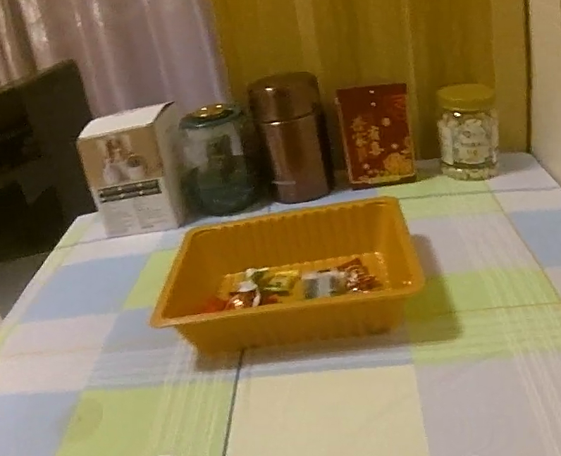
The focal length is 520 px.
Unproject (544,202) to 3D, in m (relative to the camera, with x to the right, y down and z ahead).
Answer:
(0.382, -0.051, 0.707)

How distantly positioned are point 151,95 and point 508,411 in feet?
5.243

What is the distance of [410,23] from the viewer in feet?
2.620

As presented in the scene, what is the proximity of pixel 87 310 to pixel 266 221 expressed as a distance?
26.8cm

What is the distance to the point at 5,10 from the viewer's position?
59.74 inches

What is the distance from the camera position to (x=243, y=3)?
79.8cm

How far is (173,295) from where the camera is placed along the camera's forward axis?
1.816ft

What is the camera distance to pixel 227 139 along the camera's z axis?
0.803 m

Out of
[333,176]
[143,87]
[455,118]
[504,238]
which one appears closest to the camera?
[504,238]

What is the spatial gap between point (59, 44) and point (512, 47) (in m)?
1.463

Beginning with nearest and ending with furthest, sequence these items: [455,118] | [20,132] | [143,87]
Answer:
1. [455,118]
2. [20,132]
3. [143,87]

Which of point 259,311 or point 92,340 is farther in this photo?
point 92,340

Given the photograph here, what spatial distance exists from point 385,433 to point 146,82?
5.113ft

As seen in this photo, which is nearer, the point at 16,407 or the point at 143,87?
the point at 16,407

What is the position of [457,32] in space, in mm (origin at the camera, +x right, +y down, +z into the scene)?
(280, -335, 798)

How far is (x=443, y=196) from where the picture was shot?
0.772 metres

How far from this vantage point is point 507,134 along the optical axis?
87.2cm

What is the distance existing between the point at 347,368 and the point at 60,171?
31.60 inches

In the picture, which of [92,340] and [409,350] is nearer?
[409,350]

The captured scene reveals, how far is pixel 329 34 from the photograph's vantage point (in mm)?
816

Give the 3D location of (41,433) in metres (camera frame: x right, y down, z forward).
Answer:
(-0.254, 0.200, 0.480)

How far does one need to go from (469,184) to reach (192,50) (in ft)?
3.709

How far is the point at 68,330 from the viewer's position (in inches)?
25.33
